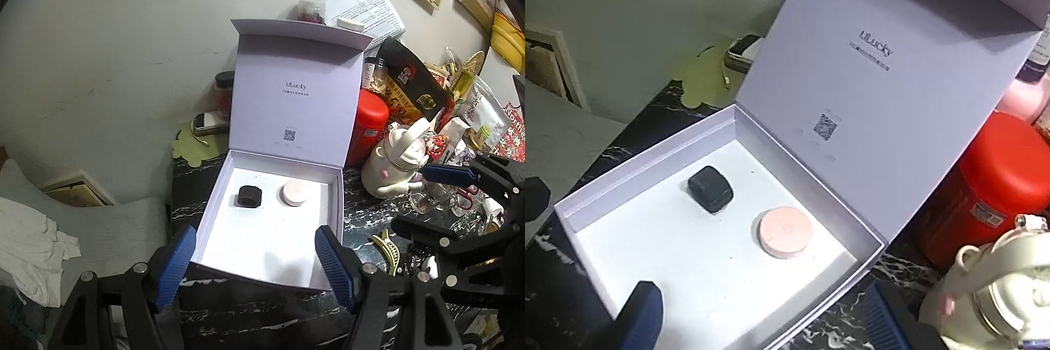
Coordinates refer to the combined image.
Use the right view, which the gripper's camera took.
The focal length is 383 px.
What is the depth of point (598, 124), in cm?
85.7
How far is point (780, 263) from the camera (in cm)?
37.3
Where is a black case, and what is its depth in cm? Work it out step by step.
Pixel: (710, 190)
Edge pixels: (694, 173), (726, 205)
Size in the image = sqrt((726 - 694)**2 + (205 - 173)**2) = 45 px
Real size ~ 4.5 cm
Depth = focal length * real size / size in the image = 383 * 4.5 / 45 = 38.3 cm
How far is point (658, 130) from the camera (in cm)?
47.2
